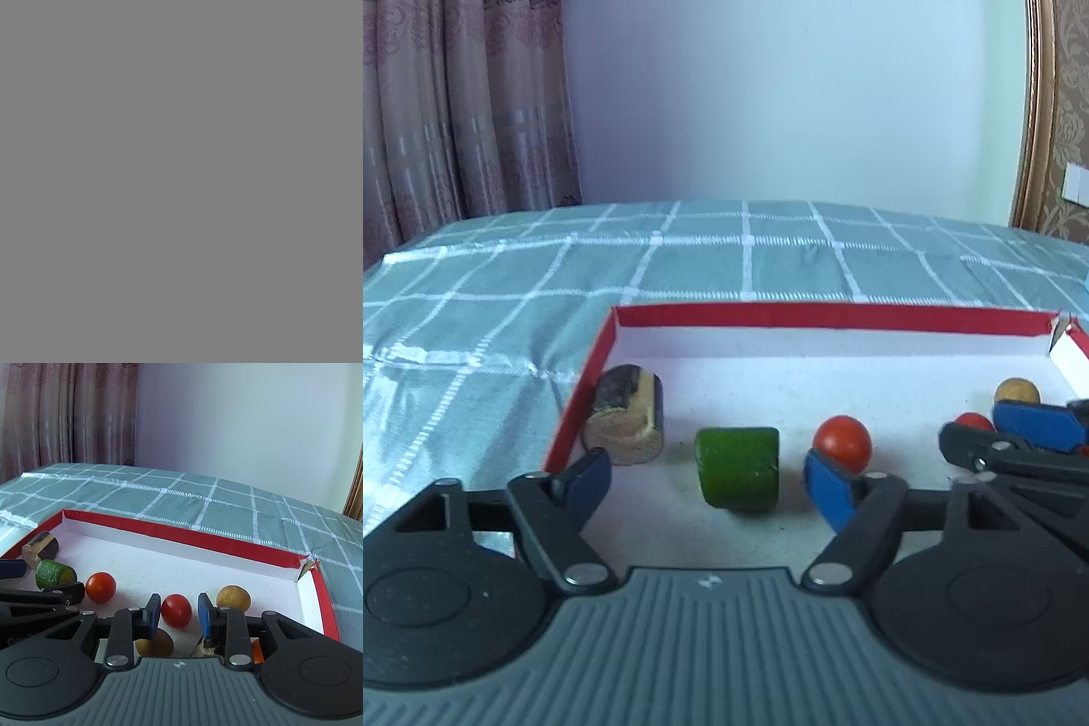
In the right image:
What's the camera depth reading for the spot at (387,437)? (Unit: centimetres) Tell me briefly.
Answer:
Depth: 18.1 centimeters.
Of the two, the spot at (767,481) and the tray at (833,319), which is closest to the camera? Tell me briefly.
Answer:
Pretty sure it's the spot at (767,481).
Next: the spot at (812,479) or the spot at (483,479), which is closer to the camera? Tell me briefly.
Answer:
The spot at (812,479) is closest.
How far is the spot at (542,350) from me, looking through this camera? (Unit: centimetres) Tell me briefly.
Answer:
It's about 25.2 centimeters away.
